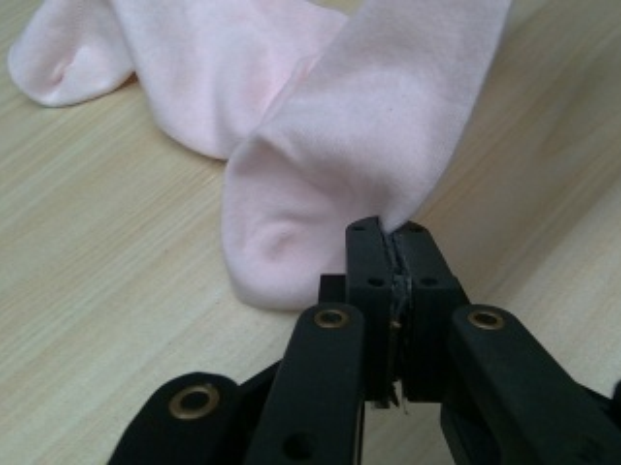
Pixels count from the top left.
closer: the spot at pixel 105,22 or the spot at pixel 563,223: the spot at pixel 563,223
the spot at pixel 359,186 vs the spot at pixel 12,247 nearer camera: the spot at pixel 359,186
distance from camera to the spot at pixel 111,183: 0.165 meters
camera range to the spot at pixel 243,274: 0.114 meters
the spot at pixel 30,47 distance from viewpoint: 0.190 meters
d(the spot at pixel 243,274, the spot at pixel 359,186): 0.040 meters
